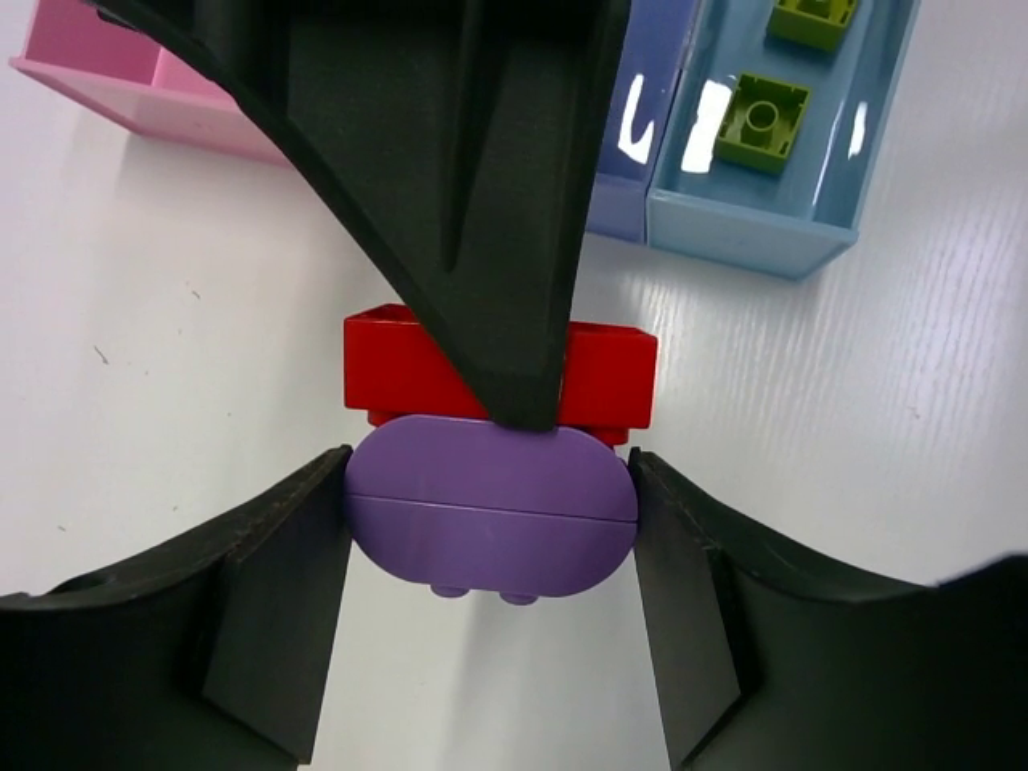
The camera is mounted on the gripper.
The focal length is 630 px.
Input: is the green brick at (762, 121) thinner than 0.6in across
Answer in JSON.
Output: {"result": false}
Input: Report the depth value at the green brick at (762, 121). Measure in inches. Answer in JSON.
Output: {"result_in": 10.9}
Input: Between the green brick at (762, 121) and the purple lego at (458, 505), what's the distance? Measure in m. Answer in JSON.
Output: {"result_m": 0.235}
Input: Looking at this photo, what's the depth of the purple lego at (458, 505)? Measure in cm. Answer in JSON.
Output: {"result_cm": 13.2}
